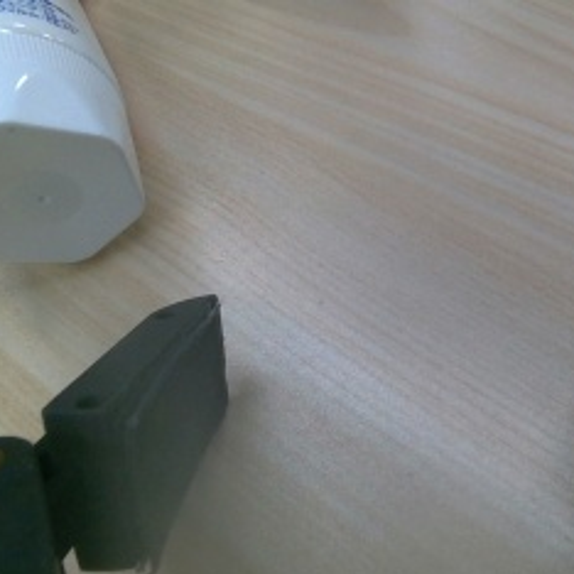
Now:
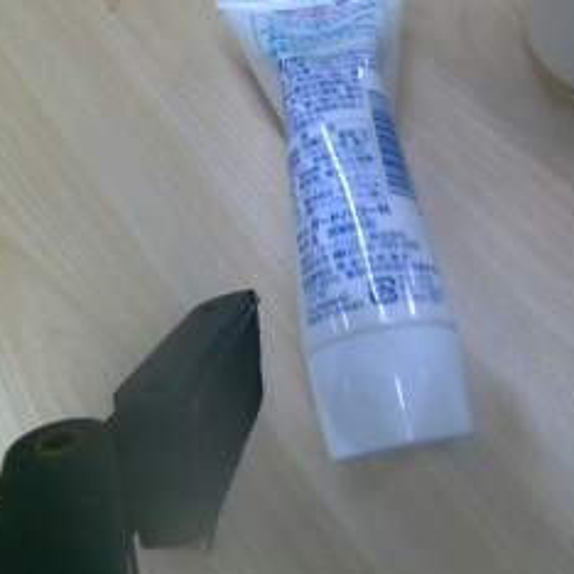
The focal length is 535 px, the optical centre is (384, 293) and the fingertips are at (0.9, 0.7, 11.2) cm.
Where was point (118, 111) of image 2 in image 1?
out of view
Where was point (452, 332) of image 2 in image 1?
[85, 59]
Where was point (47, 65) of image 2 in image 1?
out of view
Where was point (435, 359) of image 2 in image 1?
[46, 66]
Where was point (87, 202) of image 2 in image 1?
out of view
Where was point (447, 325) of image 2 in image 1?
[74, 50]
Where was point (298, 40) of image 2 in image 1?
out of view
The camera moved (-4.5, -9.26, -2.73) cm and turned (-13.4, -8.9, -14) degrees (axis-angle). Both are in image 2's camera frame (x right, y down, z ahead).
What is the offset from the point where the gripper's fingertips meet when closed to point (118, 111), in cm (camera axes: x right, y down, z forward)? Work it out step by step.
Same point in image 1: out of view, so can't triangulate
Depth ≈ 18.5 cm
Right of the camera = (x - centre x) × depth / focal length = (118 - 384) × 18.5 / 535 = -9.2 cm
Down from the camera = (y - centre y) × depth / focal length = (111 - 293) × 18.5 / 535 = -6.3 cm
From the fingertips = (right, down, depth) - fingertips = (-9.2, -6.3, 18.5) - (0.9, 0.7, 11.2) = (-10.1, -7.0, 7.3) cm
Is that point where the fingertips would close? no
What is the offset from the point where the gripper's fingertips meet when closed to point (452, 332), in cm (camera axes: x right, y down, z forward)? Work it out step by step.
Same point in image 1: (85, 59)
Lens distortion: small
Corrected for the turn = (85, 59) rotated by (13.4, 8.9, 14) degrees = (234, -151)
Shift in y = -151 - 332 = -483 px
Pixels from centre = -151 - 293 = -444 px
Depth = (focal length × move down - pixels from centre × move ahead) / shift = (535 × (-9.26) - (-444) × (-2.73)) / (-483) = (-4954.1 - 1212.12) / (-483) = -6166.22 / (-483) = 12.8 cm
Right of the camera = (x - centre x) × depth / focal length = (452 - 384) × 12.8 / 535 = 1.6 cm
Down from the camera = (y - centre y) × depth / focal length = (332 - 293) × 12.8 / 535 = 0.9 cm
From the fingertips = (right, down, depth) - fingertips = (1.6, 0.9, 12.8) - (0.9, 0.7, 11.2) = (0.7, 0.2, 1.6) cm
Is that point where the fingertips would close? maybe
